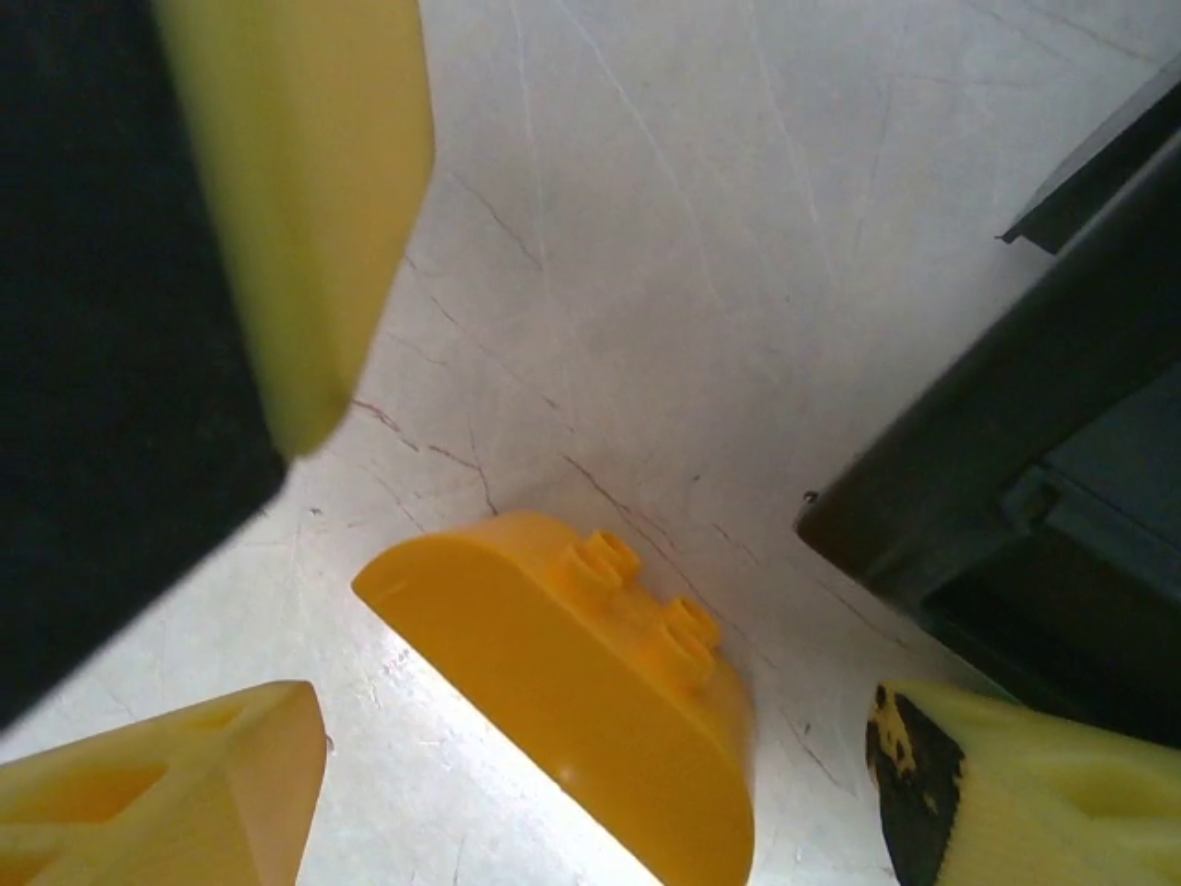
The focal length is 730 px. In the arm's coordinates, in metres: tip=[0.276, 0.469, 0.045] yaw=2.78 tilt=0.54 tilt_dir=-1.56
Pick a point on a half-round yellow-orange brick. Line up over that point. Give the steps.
Half-round yellow-orange brick: pixel (572, 685)
Spot straight below the gripper: (593, 718)
Error right in the image ≈ -0.002 m
Error up in the image ≈ 0.005 m
Image right, in the arm's axes = (cos(yaw), sin(yaw)) = (cos(2.78), sin(2.78)) = (-0.935, 0.354)
Image up, in the arm's axes = (-sin(yaw), cos(yaw)) = (-0.354, -0.935)
Move = error right × image right + error up × image up = -0.002 × (-0.935, 0.354) + 0.005 × (-0.354, -0.935) = (0.000, -0.005) m
Target = tip + move = (0.276, 0.469) + (0.000, -0.005) = (0.276, 0.464) m
Length of the move = √(0.000² + (-0.005)²) = 0.005 m
Lined up to begin with (within 0.02 m)? 0.005 < 0.02, so yes
